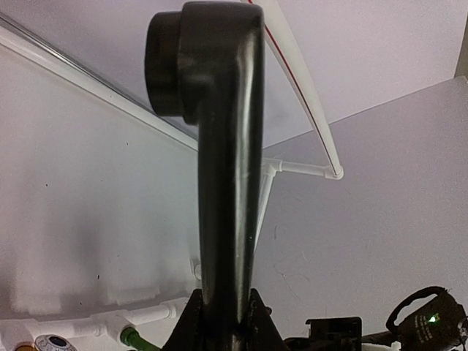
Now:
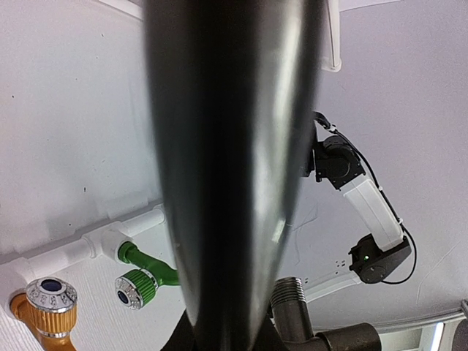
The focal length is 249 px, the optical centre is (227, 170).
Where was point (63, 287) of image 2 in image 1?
[68, 345]
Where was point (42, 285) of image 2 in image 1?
[49, 339]
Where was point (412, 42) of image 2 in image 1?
[412, 137]
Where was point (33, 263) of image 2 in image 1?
[42, 326]
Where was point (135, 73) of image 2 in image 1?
[154, 181]
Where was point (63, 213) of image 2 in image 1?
[76, 292]
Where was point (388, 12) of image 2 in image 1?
[388, 112]
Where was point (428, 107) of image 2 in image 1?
[432, 198]
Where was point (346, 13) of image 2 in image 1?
[349, 119]
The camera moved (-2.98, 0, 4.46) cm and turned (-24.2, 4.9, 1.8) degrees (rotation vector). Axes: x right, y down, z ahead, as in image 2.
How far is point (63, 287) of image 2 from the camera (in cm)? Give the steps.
Same point in image 1: (68, 345)
Lens distortion: too large to triangulate
Depth ≈ 13.4 cm
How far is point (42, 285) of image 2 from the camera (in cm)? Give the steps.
Same point in image 1: (49, 339)
Lens distortion: too large to triangulate
Depth ≈ 12.4 cm
